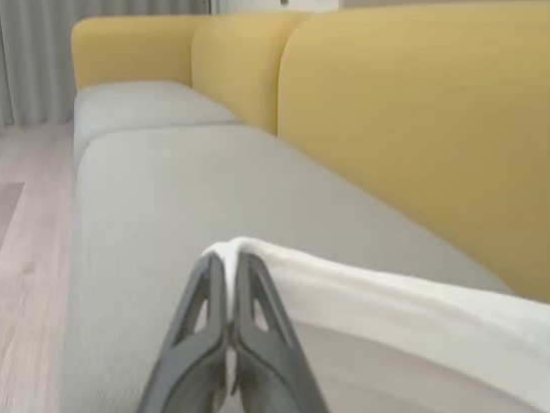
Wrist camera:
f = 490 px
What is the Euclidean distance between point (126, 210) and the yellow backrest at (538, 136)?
I get 60.6 cm.
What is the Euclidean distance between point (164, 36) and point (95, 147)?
I get 146.5 cm.
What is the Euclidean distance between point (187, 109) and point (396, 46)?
I get 94.9 cm.
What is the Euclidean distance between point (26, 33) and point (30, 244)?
I get 219.0 cm.
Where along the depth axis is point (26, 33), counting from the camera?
It's about 306.6 cm away.
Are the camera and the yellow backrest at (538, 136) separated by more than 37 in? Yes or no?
no
